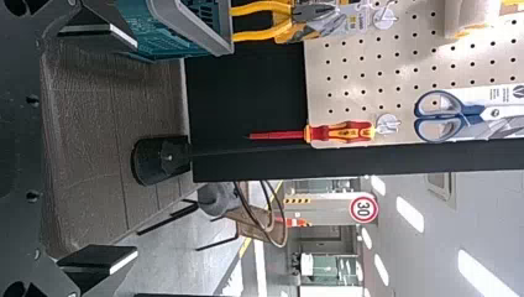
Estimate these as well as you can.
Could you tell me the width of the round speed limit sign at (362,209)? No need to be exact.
55 cm
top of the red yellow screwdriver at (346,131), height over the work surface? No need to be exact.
35 cm
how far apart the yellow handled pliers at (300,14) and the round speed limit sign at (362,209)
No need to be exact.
575 cm
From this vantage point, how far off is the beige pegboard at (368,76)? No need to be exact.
47 cm
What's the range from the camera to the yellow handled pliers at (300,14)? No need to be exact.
39 cm
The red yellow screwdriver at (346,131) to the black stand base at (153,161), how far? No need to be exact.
32 cm
